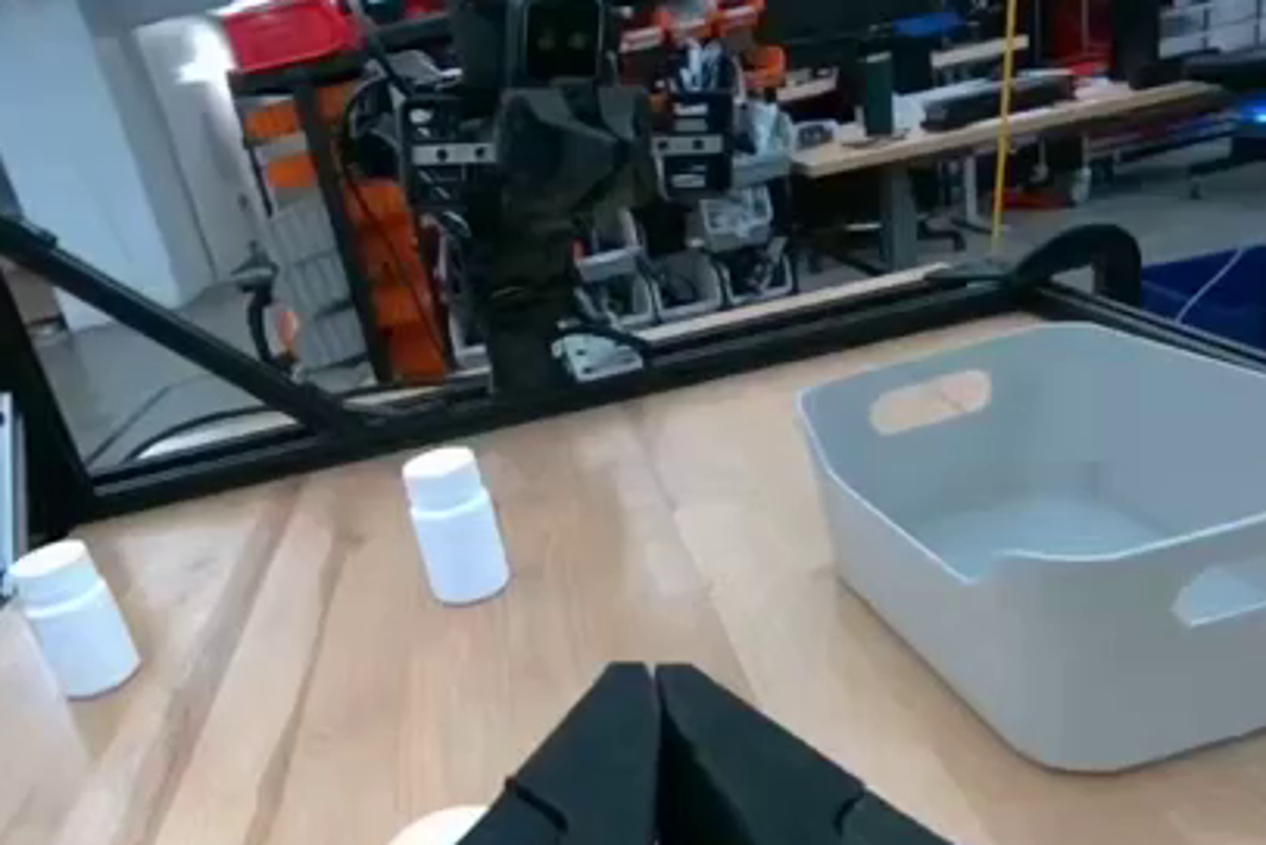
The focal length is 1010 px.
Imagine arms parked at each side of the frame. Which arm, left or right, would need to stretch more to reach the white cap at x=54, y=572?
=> right
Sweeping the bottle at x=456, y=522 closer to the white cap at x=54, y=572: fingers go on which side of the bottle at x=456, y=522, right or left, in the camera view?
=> right
